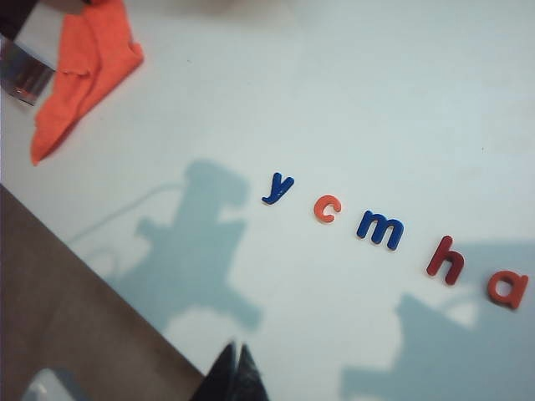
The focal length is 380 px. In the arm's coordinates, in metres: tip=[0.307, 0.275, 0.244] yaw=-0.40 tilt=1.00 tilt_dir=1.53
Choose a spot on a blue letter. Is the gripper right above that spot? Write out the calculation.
Blue letter: pixel (370, 217)
Going straight down, the gripper lands at: (406, 347)
Error right in the picture ~ -0.018 m
Error up in the picture ~ 0.098 m
Picture right, in the arm's axes = (cos(yaw), sin(yaw)) = (cos(-0.40), sin(-0.40)) = (0.921, -0.389)
Picture up, in the arm's axes = (-sin(yaw), cos(yaw)) = (0.389, 0.921)
Move = error right * picture right + error up * picture up = -0.018 * (0.921, -0.389) + 0.098 * (0.389, 0.921) = (0.022, 0.097) m
New position = tip + move = (0.307, 0.275) + (0.022, 0.097) = (0.329, 0.372) m
Length of the move = sqrt(0.022**2 + 0.097**2) = 0.099 m
Lined up (within 0.02 m)? 0.099 >= 0.02, so no
